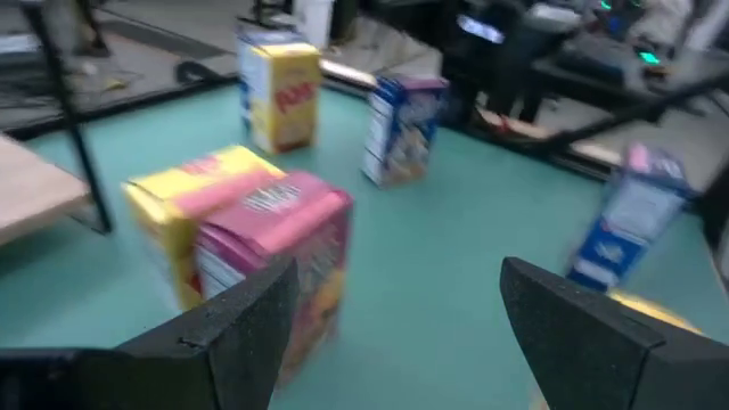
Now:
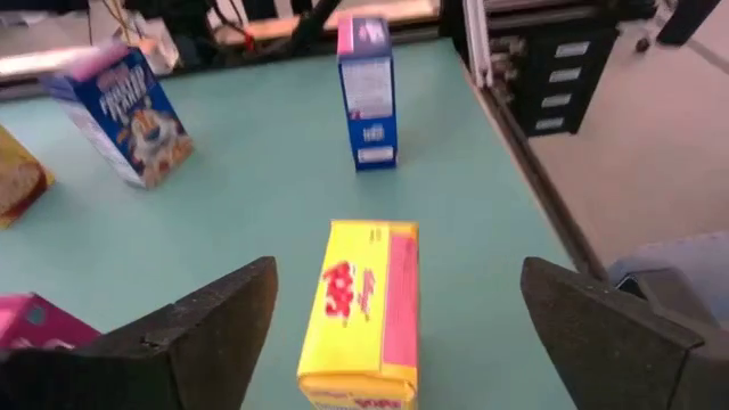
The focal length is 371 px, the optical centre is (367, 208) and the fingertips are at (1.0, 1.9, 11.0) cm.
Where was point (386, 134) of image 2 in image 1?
[623, 262]
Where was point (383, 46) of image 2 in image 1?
[679, 180]
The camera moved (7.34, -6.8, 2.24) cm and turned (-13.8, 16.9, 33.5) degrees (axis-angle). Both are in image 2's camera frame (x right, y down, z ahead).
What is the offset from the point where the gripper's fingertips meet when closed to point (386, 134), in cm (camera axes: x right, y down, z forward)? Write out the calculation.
Match in image 1: (623, 262)
Lens distortion: small
Without the rotation = (623, 262) rotated by (13.8, -16.9, -33.5) degrees = (461, 70)
Parallax in x = 461 - 386 = 75 px
Pixels from centre = 461 - 367 = 94 px
Depth = (focal length · move right - pixels from centre · move ahead) / parallax = (371 · 7.34 - 94 · 2.24) / 75 = (2723.14 - 210.56) / 75 = 2512.58 / 75 = 33.5 cm
Right of the camera = (x - centre x) · depth / focal length = (386 - 367) · 33.5 / 371 = 1.7 cm
Down from the camera = (y - centre y) · depth / focal length = (134 - 208) · 33.5 / 371 = -6.7 cm
Offset = (right, down, depth) - fingertips = (1.7, -6.7, 33.5) - (1.0, 1.9, 11.0) = (0.7, -8.6, 22.5) cm
Would closing now pinch that exact spot? no
